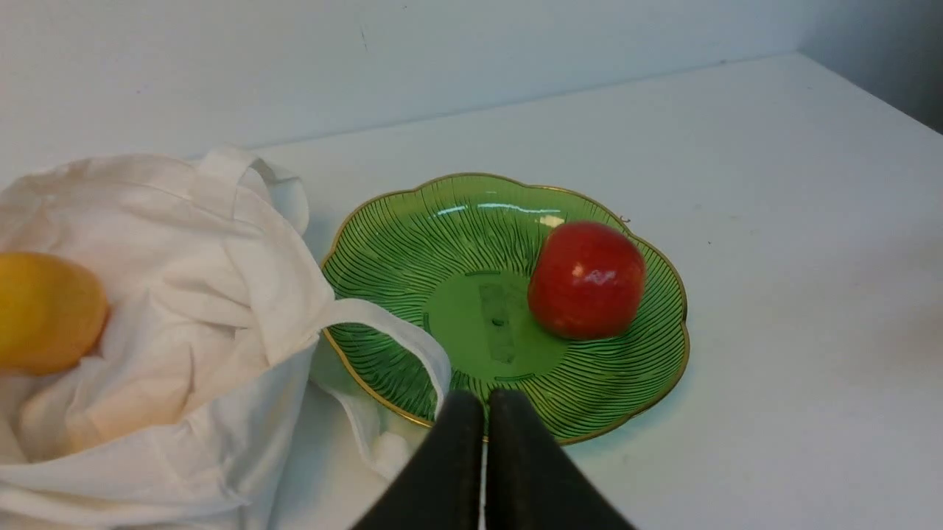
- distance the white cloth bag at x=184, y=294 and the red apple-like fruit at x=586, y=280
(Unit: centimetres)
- 26.0 centimetres.
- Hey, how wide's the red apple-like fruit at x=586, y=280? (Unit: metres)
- 0.070 metres.
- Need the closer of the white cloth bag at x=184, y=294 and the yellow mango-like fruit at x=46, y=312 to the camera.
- The yellow mango-like fruit.
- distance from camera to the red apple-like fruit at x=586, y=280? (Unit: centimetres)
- 41.4 centimetres.
